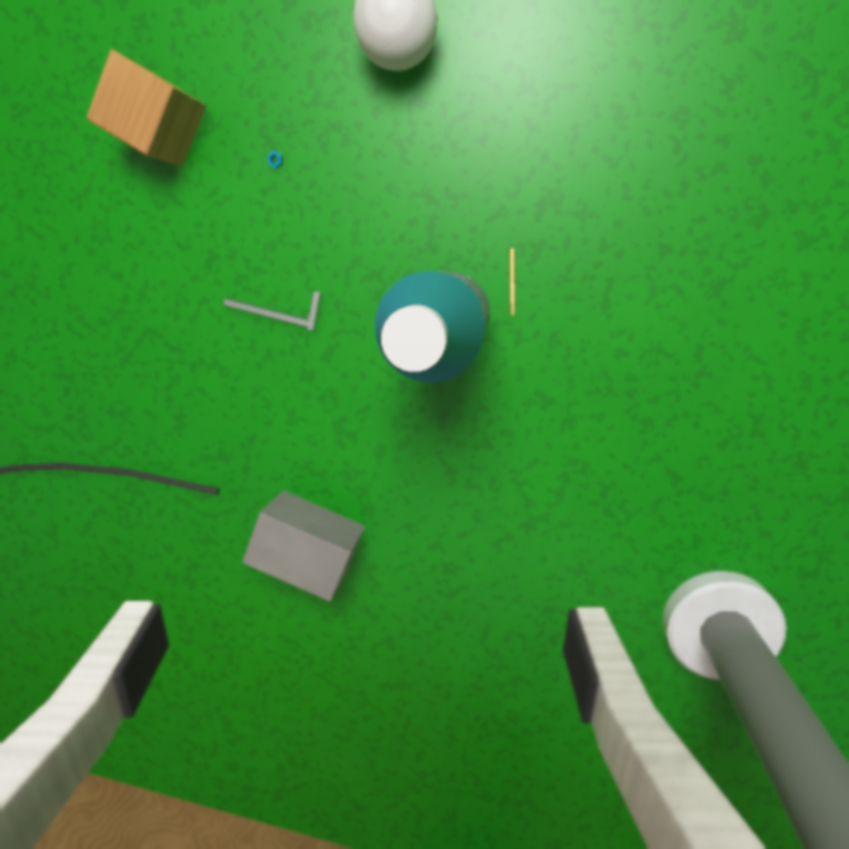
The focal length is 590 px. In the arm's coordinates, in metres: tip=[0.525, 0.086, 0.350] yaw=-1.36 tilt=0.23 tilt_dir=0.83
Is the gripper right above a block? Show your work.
Block: pixel (303, 545)
Where the gripper would land: (471, 361)
Error right in the picture ≈ -0.126 m
Error up in the picture ≈ -0.144 m
Picture right, in the arm's axes = (cos(yaw), sin(yaw)) = (cos(-1.36), sin(-1.36)) = (0.209, -0.978)
Picture up, in the arm's axes = (-sin(yaw), cos(yaw)) = (0.978, 0.209)
Move = error right · picture right + error up · picture up = -0.126 · (0.209, -0.978) + (-0.144) · (0.978, 0.209) = (-0.167, 0.093) m
Goal = tip + move = (0.525, 0.086) + (-0.167, 0.093) = (0.358, 0.179) m
Length of the move = √((-0.167)² + 0.093²) = 0.191 m
Lined up (within 0.02 m)? 0.191 ≥ 0.02, so no
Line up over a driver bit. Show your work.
Driver bit: pixel (511, 284)
Where the gripper would land: (471, 361)
Error right in the picture ≈ 0.029 m
Error up in the picture ≈ 0.060 m
Picture right, in the arm's axes = (cos(yaw), sin(yaw)) = (cos(-1.36), sin(-1.36)) = (0.209, -0.978)
Picture up, in the arm's axes = (-sin(yaw), cos(yaw)) = (0.978, 0.209)
Move = error right · picture right + error up · picture up = 0.029 · (0.209, -0.978) + 0.060 · (0.978, 0.209) = (0.065, -0.016) m
Goal = tip + move = (0.525, 0.086) + (0.065, -0.016) = (0.590, 0.070) m
Length of the move = √(0.065² + (-0.016)²) = 0.067 m
Lined up to begin with (within 0.02 m)? 0.067 ≥ 0.02, so no
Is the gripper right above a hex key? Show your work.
Hex key: pixel (281, 314)
Where the gripper would land: (471, 361)
Error right in the picture ≈ -0.153 m
Error up in the picture ≈ 0.034 m
Picture right, in the arm's axes = (cos(yaw), sin(yaw)) = (cos(-1.36), sin(-1.36)) = (0.209, -0.978)
Picture up, in the arm's axes = (-sin(yaw), cos(yaw)) = (0.978, 0.209)
Move = error right · picture right + error up · picture up = -0.153 · (0.209, -0.978) + 0.034 · (0.978, 0.209) = (0.001, 0.157) m
Goal = tip + move = (0.525, 0.086) + (0.001, 0.157) = (0.526, 0.243) m
Length of the move = √(0.001² + 0.157²) = 0.157 m
Lined up (within 0.02 m)? 0.157 ≥ 0.02, so no
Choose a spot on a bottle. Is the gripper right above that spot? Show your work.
Bottle: pixel (426, 331)
Where the gripper would land: (471, 361)
Error right in the picture ≈ -0.011 m
Error up in the picture ≈ 0.041 m
Picture right, in the arm's axes = (cos(yaw), sin(yaw)) = (cos(-1.36), sin(-1.36)) = (0.209, -0.978)
Picture up, in the arm's axes = (-sin(yaw), cos(yaw)) = (0.978, 0.209)
Move = error right · picture right + error up · picture up = -0.011 · (0.209, -0.978) + 0.041 · (0.978, 0.209) = (0.038, 0.019) m
Goal = tip + move = (0.525, 0.086) + (0.038, 0.019) = (0.563, 0.105) m
Length of the move = √(0.038² + 0.019²) = 0.042 m
Lined up (within 0.02 m)? 0.042 ≥ 0.02, so no
